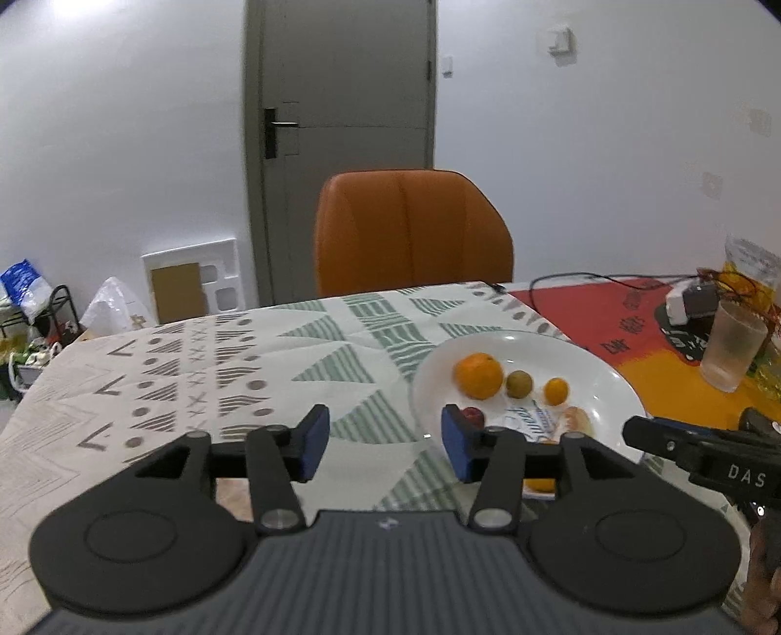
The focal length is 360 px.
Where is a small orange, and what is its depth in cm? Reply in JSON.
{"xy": [478, 375], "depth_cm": 31.0}
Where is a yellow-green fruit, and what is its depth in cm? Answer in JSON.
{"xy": [519, 382], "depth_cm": 31.2}
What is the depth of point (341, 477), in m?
0.25
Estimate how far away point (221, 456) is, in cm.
8.7
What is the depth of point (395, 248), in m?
0.78
